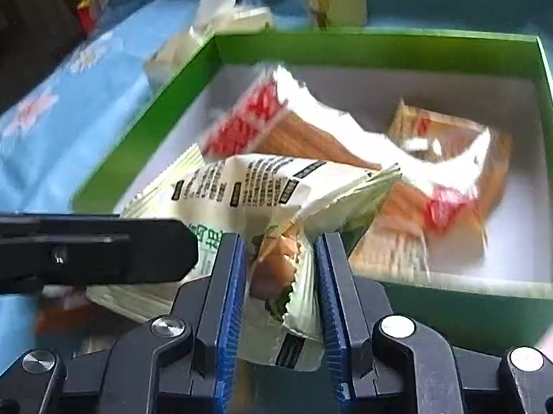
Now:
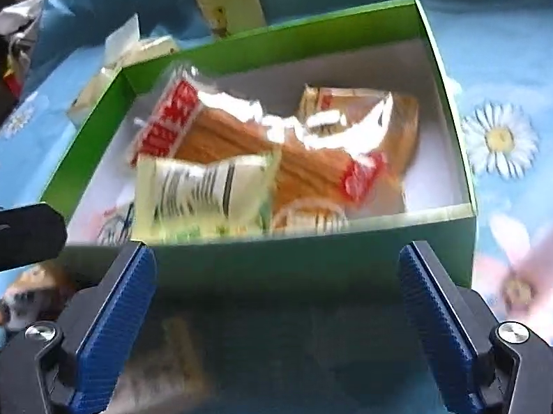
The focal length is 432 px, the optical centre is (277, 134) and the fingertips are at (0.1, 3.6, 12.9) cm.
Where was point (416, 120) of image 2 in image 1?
[507, 161]
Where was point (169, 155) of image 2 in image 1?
[248, 149]
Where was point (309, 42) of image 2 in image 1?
[414, 55]
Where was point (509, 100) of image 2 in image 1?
out of view
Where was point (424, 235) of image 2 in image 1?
[517, 305]
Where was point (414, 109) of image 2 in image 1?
[508, 149]
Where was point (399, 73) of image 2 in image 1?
[502, 109]
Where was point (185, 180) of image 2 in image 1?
[271, 180]
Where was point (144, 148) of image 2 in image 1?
[220, 140]
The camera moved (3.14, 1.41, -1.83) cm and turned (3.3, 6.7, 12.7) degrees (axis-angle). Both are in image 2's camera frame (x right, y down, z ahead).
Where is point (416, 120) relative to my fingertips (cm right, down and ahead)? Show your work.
In image 1: (507, 161)
Lens distortion: too large to triangulate
Estimated depth ≈ 29.5 cm
Right of the camera ≈ 9.8 cm
Down from the camera ≈ -1.0 cm
Offset = (right, down, depth) - fingertips = (9.8, -1.0, 29.5) - (0.1, 3.6, 12.9) = (9.7, -4.6, 16.6) cm
Would the fingertips close on that exact spot? no
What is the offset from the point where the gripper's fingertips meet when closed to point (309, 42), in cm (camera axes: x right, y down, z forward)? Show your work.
In image 1: (414, 55)
Lens distortion: too large to triangulate
Estimated depth ≈ 34.0 cm
Right of the camera ≈ 2.6 cm
Down from the camera ≈ -7.4 cm
Offset = (right, down, depth) - fingertips = (2.6, -7.4, 34.0) - (0.1, 3.6, 12.9) = (2.5, -11.0, 21.1) cm
Would the fingertips close on that exact spot? no
